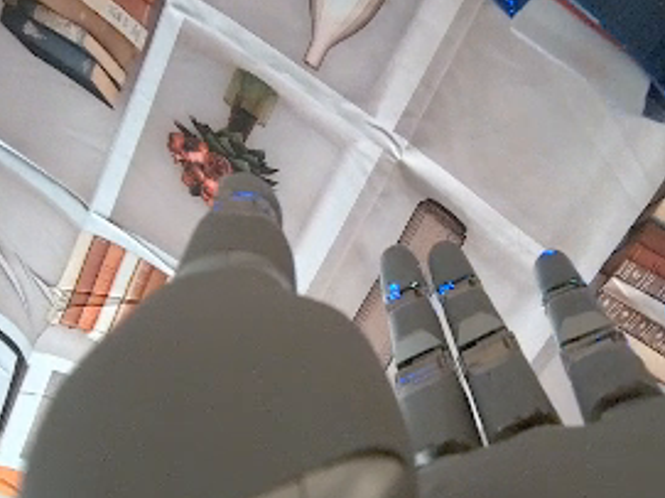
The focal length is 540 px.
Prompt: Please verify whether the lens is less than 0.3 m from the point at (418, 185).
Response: No

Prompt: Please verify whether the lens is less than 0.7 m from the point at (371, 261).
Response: Yes

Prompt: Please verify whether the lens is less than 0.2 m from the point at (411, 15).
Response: No

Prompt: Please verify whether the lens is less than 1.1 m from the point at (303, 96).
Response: Yes

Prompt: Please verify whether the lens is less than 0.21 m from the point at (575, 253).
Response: No

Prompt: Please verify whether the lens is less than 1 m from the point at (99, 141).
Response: Yes

